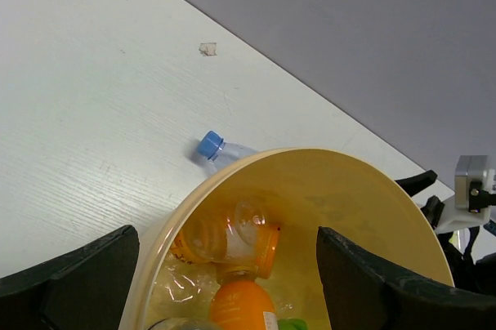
Question: In this image, how far are the gripper's fingertips from the orange bottle at x=242, y=308? I need it in inches. Roughly is fine.
Answer: About 6 inches.

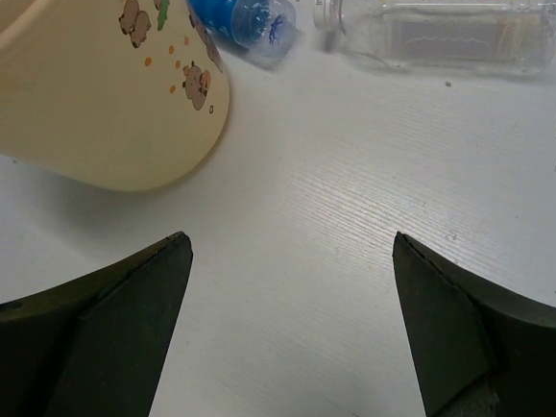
Question: In this image, how far are the gripper's fingertips from the blue bottle? I need it in inches. Roughly is fine.
Answer: About 13 inches.

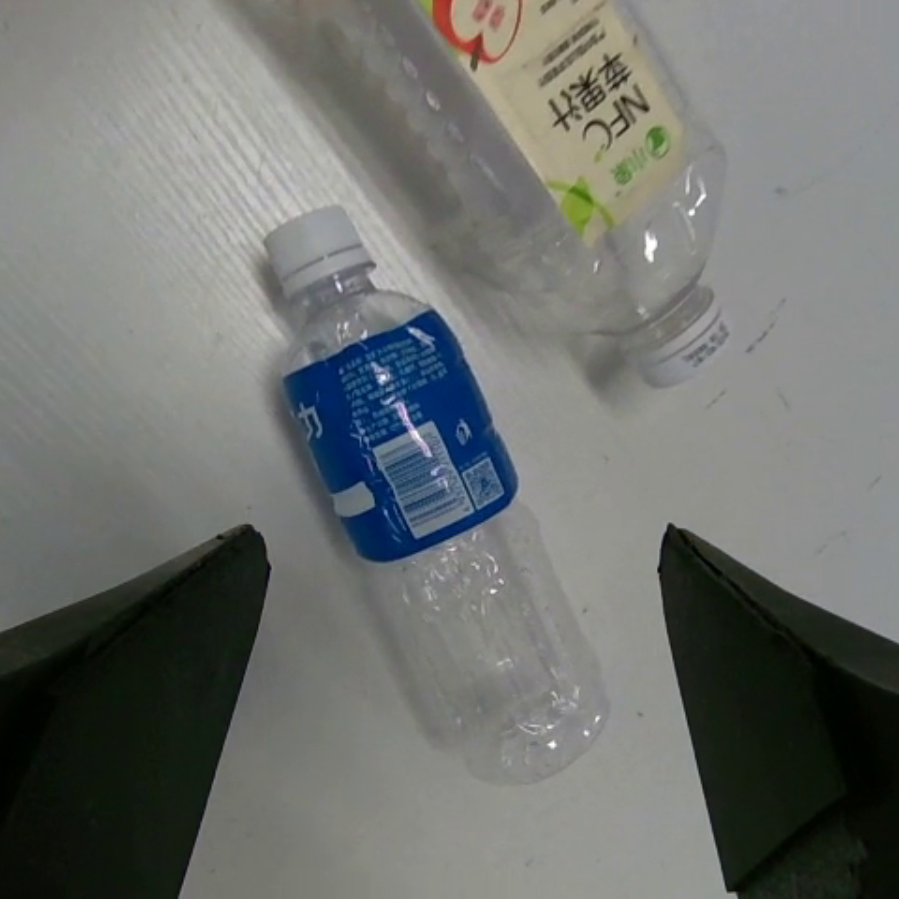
Question: In this image, how far are the gripper's fingertips from the white-yellow label? I need it in inches. Roughly is fine.
Answer: About 6 inches.

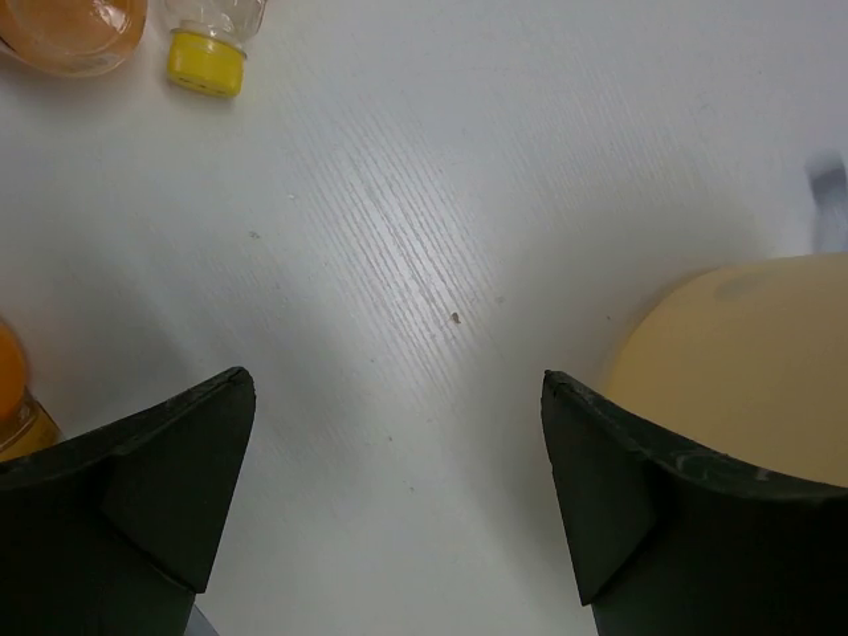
Question: In this image, how far are the gripper's fingertips from the orange bottle at x=74, y=39? I need it in inches. Roughly is fine.
Answer: About 7 inches.

